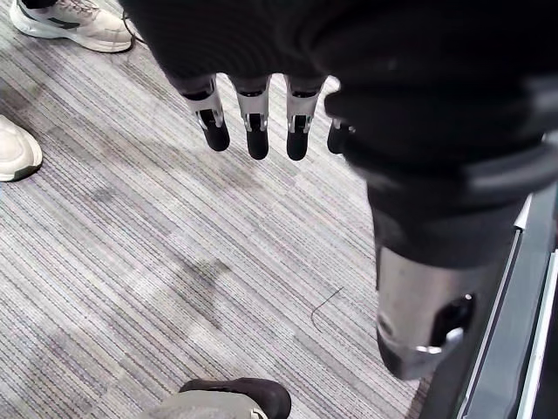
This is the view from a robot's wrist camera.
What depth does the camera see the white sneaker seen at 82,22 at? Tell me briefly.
The camera is 617 mm from the white sneaker seen at 82,22.
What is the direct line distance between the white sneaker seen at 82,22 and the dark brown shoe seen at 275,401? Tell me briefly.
approx 901 mm
